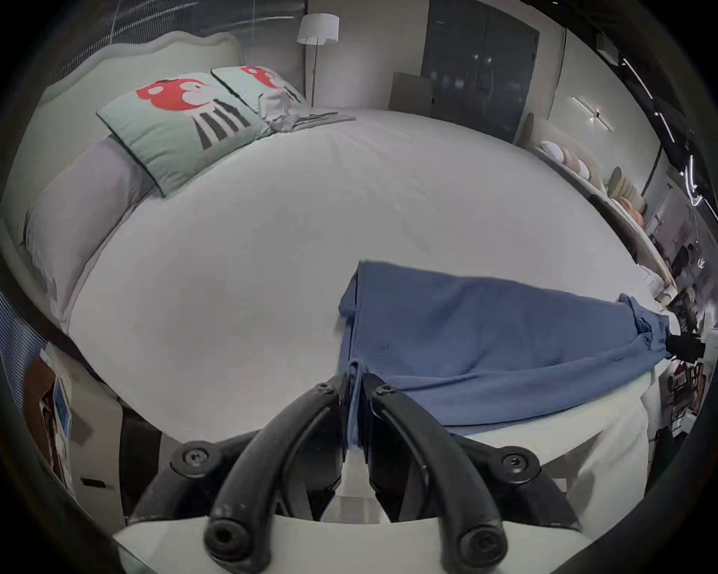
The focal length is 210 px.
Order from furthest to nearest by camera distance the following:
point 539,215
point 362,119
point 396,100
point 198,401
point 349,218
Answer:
point 396,100 > point 362,119 > point 539,215 > point 349,218 > point 198,401

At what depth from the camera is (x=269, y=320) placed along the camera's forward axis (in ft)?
0.52

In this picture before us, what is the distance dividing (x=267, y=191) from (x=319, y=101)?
2.66m

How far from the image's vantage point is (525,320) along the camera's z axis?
17.3cm

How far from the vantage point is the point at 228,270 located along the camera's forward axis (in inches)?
7.26

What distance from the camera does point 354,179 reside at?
30.2 cm

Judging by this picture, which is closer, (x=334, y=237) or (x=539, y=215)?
(x=334, y=237)

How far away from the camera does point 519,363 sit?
0.15m

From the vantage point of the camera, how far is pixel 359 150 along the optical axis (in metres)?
0.40

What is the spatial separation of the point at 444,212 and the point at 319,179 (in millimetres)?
194

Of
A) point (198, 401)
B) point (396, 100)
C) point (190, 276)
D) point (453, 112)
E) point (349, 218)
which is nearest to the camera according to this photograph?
point (198, 401)

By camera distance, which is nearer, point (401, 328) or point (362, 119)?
point (401, 328)

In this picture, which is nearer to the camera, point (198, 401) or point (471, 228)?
point (198, 401)

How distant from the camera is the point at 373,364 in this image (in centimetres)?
14.7

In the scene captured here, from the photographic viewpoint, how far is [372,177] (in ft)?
1.02

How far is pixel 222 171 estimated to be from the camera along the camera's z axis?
1.099 ft

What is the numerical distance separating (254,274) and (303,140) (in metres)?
0.45

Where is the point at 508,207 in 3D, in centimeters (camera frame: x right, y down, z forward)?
(26.4, -14.0, 30.1)

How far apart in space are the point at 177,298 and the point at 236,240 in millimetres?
91

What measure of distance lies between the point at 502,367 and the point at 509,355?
15 millimetres

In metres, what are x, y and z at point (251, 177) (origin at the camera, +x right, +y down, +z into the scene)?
(-0.187, -0.190, 0.308)

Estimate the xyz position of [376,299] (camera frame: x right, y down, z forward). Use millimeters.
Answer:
(14, 11, 177)

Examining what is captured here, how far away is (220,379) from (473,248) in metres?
0.28
